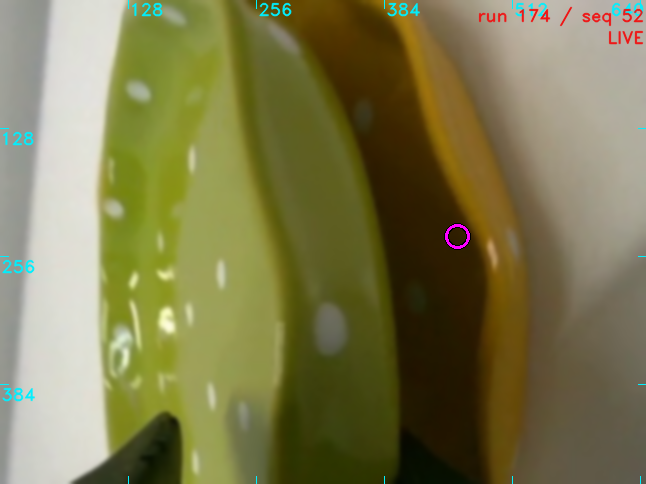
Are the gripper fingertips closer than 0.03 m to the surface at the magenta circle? No.
